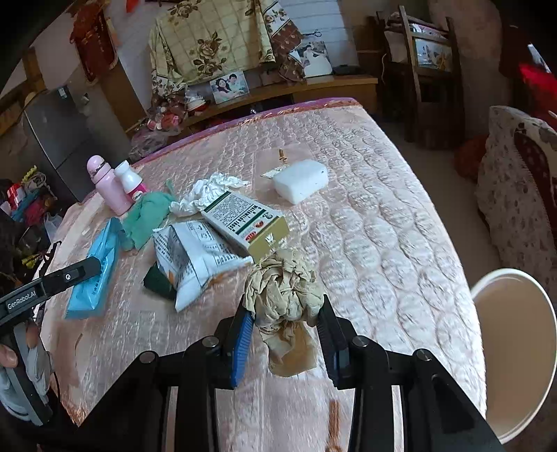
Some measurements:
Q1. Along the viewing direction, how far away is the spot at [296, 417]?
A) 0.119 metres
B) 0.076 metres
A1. A)

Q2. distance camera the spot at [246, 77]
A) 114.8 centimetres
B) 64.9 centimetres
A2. A)

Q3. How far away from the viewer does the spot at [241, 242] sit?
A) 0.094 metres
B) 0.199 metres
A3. B)

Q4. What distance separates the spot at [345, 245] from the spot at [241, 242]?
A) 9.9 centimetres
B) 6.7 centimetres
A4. A)

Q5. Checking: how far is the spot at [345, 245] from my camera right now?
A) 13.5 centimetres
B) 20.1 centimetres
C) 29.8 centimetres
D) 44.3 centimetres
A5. B)

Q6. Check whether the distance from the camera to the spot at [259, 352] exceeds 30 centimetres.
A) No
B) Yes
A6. A)

